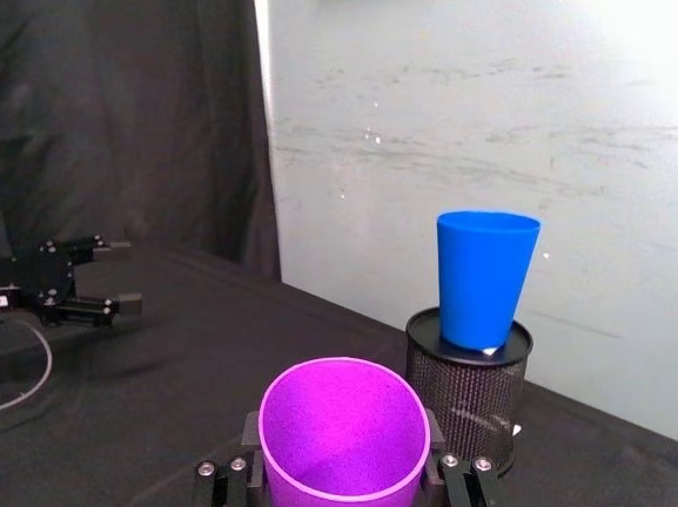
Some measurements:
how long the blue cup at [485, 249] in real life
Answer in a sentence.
In real life, the blue cup at [485, 249] is about 0.094 meters long.
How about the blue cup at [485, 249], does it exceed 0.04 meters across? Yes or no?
yes
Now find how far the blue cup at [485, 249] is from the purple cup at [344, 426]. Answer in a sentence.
The distance of the purple cup at [344, 426] from the blue cup at [485, 249] is about 0.156 meters.
